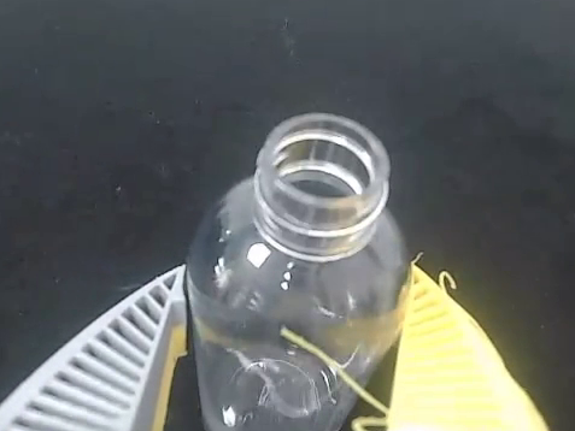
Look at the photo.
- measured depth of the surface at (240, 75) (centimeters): 35.9
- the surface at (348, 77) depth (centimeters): 36.2
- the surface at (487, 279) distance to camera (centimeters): 24.9
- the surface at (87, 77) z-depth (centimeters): 35.0
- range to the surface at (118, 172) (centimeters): 28.8
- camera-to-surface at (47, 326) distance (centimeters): 22.1
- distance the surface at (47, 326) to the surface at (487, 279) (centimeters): 18.9
